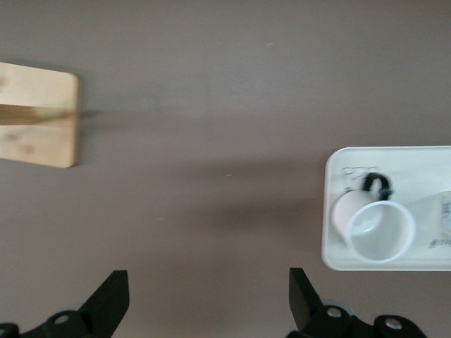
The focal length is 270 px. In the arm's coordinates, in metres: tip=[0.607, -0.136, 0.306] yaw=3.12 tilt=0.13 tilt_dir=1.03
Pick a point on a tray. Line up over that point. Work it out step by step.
Tray: pixel (332, 243)
Going straight down, the gripper lands at: (233, 172)
Error right in the image ≈ 0.175 m
Error up in the image ≈ -0.129 m
Image right, in the arm's axes = (cos(yaw), sin(yaw)) = (cos(3.12), sin(3.12)) = (-1.000, 0.022)
Image up, in the arm's axes = (-sin(yaw), cos(yaw)) = (-0.022, -1.000)
Move = error right · image right + error up · image up = 0.175 · (-1.000, 0.022) + (-0.129) · (-0.022, -1.000) = (-0.172, 0.133) m
Target = tip + move = (0.607, -0.136) + (-0.172, 0.133) = (0.435, -0.003) m
Distance to move = √((-0.172)² + 0.133²) = 0.217 m
Lined up already (within 0.02 m)? 0.217 ≥ 0.02, so no
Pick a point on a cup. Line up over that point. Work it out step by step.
Cup: pixel (380, 231)
Going straight down, the gripper lands at: (233, 172)
Error right in the image ≈ 0.254 m
Error up in the image ≈ -0.106 m
Image right, in the arm's axes = (cos(yaw), sin(yaw)) = (cos(3.12), sin(3.12)) = (-1.000, 0.022)
Image up, in the arm's axes = (-sin(yaw), cos(yaw)) = (-0.022, -1.000)
Move = error right · image right + error up · image up = 0.254 · (-1.000, 0.022) + (-0.106) · (-0.022, -1.000) = (-0.252, 0.112) m
Target = tip + move = (0.607, -0.136) + (-0.252, 0.112) = (0.355, -0.024) m
Distance to move = √((-0.252)² + 0.112²) = 0.276 m
Lined up already (within 0.02 m)? 0.276 ≥ 0.02, so no
